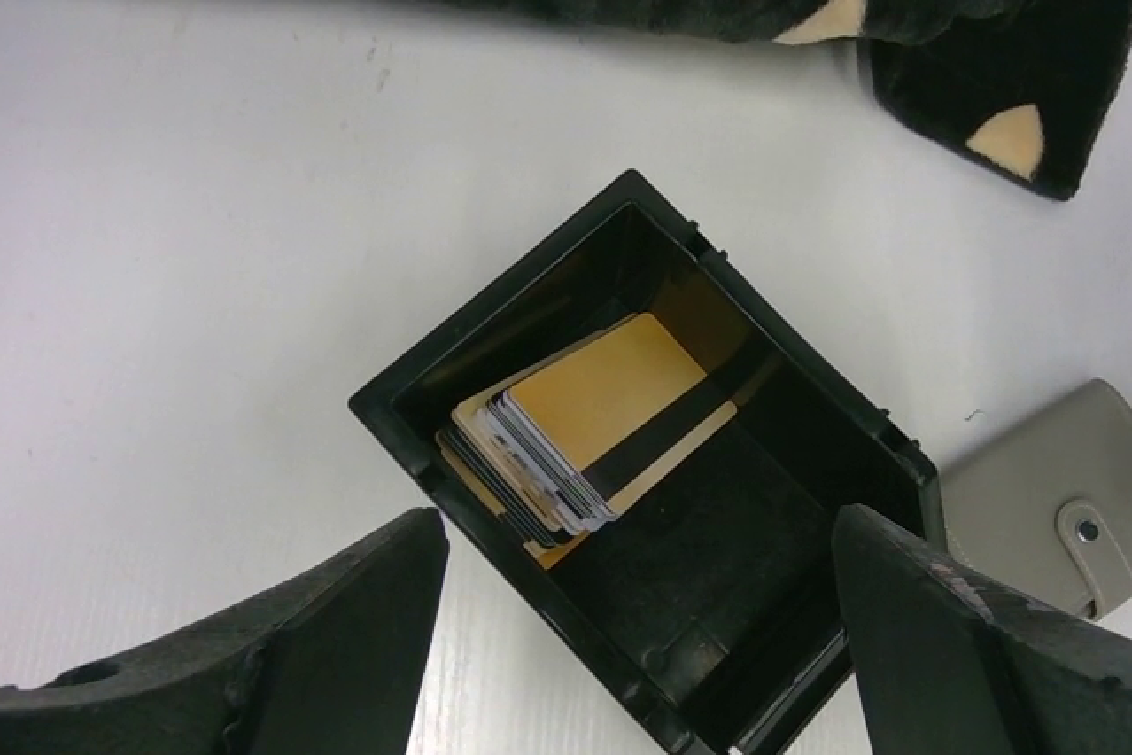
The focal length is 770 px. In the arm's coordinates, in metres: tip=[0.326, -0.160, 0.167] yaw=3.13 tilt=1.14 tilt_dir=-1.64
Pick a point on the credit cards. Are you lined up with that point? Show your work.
Credit cards: pixel (592, 426)
Where the gripper would land, going straight down: (595, 575)
Error right in the picture ≈ -0.005 m
Error up in the picture ≈ 0.045 m
Picture right, in the arm's axes = (cos(yaw), sin(yaw)) = (cos(3.13), sin(3.13)) = (-1.000, 0.012)
Picture up, in the arm's axes = (-sin(yaw), cos(yaw)) = (-0.012, -1.000)
Move = error right × picture right + error up × picture up = -0.005 × (-1.000, 0.012) + 0.045 × (-0.012, -1.000) = (0.004, -0.045) m
New position = tip + move = (0.326, -0.160) + (0.004, -0.045) = (0.330, -0.205) m
Length of the move = √(0.004² + (-0.045)²) = 0.045 m
Lined up (within 0.02 m)? 0.045 ≥ 0.02, so no
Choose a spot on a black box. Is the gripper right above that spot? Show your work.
Black box: pixel (500, 291)
Where the gripper would land, going straight down: (595, 575)
Error right in the picture ≈ -0.035 m
Error up in the picture ≈ 0.082 m
Picture right, in the arm's axes = (cos(yaw), sin(yaw)) = (cos(3.13), sin(3.13)) = (-1.000, 0.012)
Picture up, in the arm's axes = (-sin(yaw), cos(yaw)) = (-0.012, -1.000)
Move = error right × picture right + error up × picture up = -0.035 × (-1.000, 0.012) + 0.082 × (-0.012, -1.000) = (0.034, -0.082) m
New position = tip + move = (0.326, -0.160) + (0.034, -0.082) = (0.360, -0.242) m
Length of the move = √(0.034² + (-0.082)²) = 0.089 m
Lined up (within 0.02 m)? 0.089 ≥ 0.02, so no
